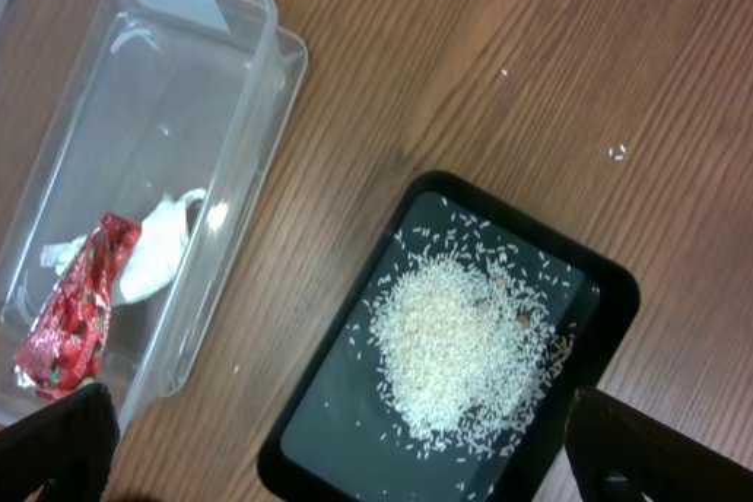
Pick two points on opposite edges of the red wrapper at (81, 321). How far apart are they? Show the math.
Real span ~ 13.2 cm
Opposite edges: (38, 393), (139, 225)
Apparent span = sqrt((139 - 38)**2 + (393 - 225)**2) = 196 px
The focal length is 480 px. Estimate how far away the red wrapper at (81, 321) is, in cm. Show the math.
Distance from the camera = focal length * real span / apparent span = 480 * 13.2 / 196 = 32.3 cm
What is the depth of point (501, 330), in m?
0.376
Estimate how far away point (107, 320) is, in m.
0.339
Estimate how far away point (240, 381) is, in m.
0.391
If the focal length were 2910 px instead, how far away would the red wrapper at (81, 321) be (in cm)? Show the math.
Distance from the camera = focal length * real span / apparent span = 2910 * 13.2 / 196 = 196.0 cm
